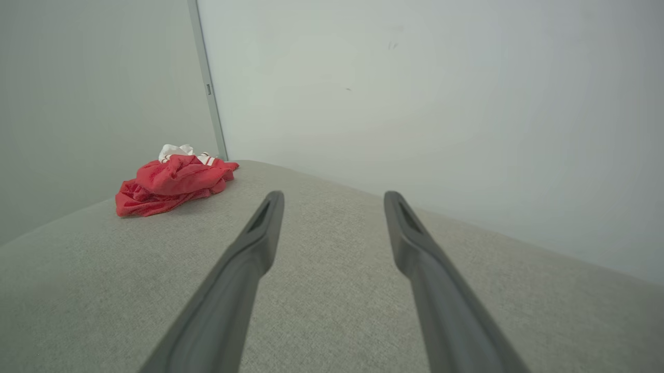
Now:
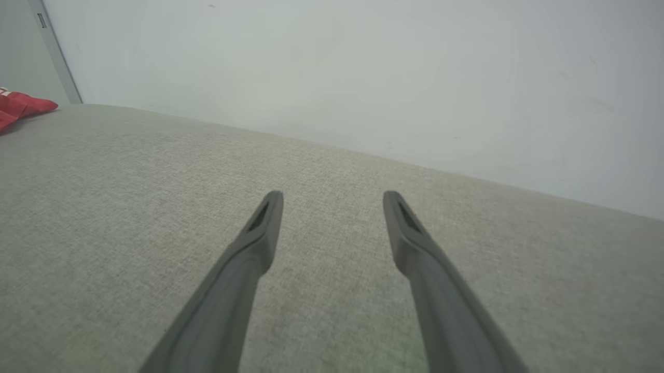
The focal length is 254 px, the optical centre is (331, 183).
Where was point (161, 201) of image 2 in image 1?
[367, 274]
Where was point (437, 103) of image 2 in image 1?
[560, 183]
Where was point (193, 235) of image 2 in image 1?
[406, 309]
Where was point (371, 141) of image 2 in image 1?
[485, 209]
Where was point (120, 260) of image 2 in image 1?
[368, 323]
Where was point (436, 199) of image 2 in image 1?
[582, 297]
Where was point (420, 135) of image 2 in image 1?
[539, 210]
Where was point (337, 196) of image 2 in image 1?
[497, 285]
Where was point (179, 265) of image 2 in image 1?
[409, 333]
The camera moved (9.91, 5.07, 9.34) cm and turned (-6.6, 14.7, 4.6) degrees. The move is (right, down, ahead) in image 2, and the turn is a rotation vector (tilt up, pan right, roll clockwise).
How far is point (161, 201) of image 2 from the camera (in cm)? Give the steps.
Match in image 1: (367, 274)
Lens distortion: small
With the camera's turn undone = (367, 274) rotated by (6.6, -14.7, -4.6) degrees = (307, 241)
Shift in x = 307 - 161 = 146 px
Pixels from centre = 307 - 331 = -24 px
Depth = (focal length * move right - pixels from centre * move ahead) / shift = (254 * 9.91 - (-24) * 9.34) / 146 = (2517.14 - (-224.16)) / 146 = 2741.3 / 146 = 18.8 cm
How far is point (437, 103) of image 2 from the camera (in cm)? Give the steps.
Match in image 1: (560, 183)
Lens distortion: too large to triangulate
Depth by eye: about 41.0 cm
